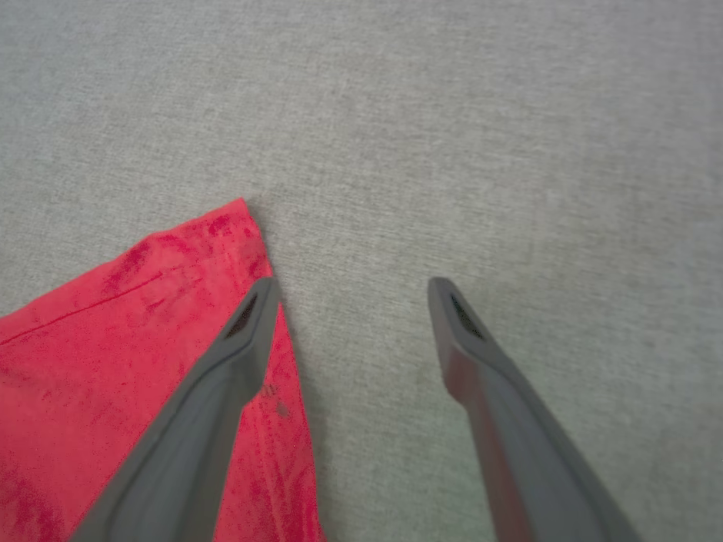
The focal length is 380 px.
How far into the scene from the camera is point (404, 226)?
0.15 meters

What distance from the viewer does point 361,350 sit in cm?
14.4

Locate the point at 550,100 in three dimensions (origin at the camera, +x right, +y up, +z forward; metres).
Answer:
(0.080, 0.073, 0.161)

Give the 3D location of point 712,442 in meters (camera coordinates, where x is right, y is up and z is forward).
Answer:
(0.120, -0.059, 0.127)

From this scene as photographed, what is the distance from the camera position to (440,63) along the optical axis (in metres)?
0.17

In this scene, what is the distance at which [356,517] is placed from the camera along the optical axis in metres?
0.14

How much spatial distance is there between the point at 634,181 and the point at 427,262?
0.287 ft

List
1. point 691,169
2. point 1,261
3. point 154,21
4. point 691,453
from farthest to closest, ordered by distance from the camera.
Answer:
point 154,21 > point 1,261 > point 691,169 > point 691,453

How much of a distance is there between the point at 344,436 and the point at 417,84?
5.98 inches

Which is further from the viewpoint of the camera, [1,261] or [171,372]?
[1,261]

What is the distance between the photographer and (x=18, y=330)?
0.539 feet

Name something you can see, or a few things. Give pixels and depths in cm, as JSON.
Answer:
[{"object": "red hem", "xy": [88, 364], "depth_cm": 15.6}]

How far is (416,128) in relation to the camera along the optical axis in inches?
6.43

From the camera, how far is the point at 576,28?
171 millimetres

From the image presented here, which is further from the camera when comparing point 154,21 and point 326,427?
point 154,21

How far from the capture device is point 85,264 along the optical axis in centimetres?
16.6

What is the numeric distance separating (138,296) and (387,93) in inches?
5.62

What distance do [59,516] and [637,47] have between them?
0.31 meters
